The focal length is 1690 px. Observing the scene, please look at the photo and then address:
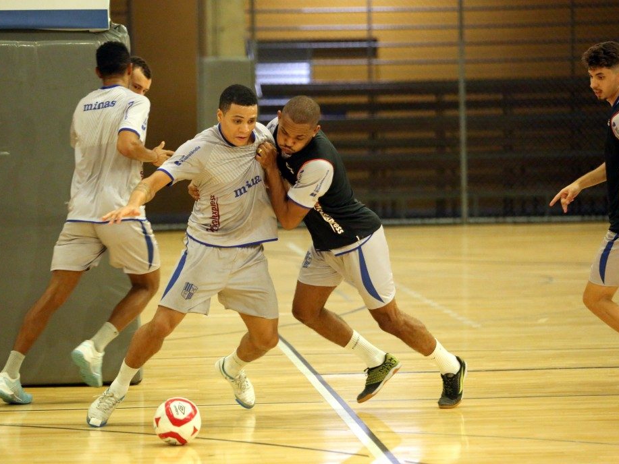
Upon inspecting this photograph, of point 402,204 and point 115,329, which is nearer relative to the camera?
point 115,329

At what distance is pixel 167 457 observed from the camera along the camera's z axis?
7042mm

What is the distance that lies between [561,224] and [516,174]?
2.38 m

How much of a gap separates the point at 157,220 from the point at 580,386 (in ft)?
72.2

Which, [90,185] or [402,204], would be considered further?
[402,204]

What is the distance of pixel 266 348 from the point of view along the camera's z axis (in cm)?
817

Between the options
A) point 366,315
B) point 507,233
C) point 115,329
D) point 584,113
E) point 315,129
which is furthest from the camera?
point 584,113

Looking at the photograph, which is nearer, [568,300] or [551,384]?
[551,384]

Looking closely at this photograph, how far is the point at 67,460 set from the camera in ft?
22.8

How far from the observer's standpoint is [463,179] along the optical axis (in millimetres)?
29455

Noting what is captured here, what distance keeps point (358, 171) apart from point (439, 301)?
16.8 meters

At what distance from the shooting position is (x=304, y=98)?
24.5 ft

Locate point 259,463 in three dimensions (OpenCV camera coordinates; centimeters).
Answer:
(-20, 93, 682)

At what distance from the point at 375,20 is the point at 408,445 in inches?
1049

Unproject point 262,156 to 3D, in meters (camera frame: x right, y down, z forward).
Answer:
(-0.21, -0.34, 7.69)

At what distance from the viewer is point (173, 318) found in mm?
7624

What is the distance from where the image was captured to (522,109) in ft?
108

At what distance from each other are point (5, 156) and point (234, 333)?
3.70 meters

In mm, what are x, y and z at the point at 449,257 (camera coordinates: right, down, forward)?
(1730, 313, 20928)

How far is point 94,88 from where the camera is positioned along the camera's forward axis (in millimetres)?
9382

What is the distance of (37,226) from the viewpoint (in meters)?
9.39

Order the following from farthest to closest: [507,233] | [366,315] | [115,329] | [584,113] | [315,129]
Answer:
1. [584,113]
2. [507,233]
3. [366,315]
4. [115,329]
5. [315,129]

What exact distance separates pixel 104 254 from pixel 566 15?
80.1 ft
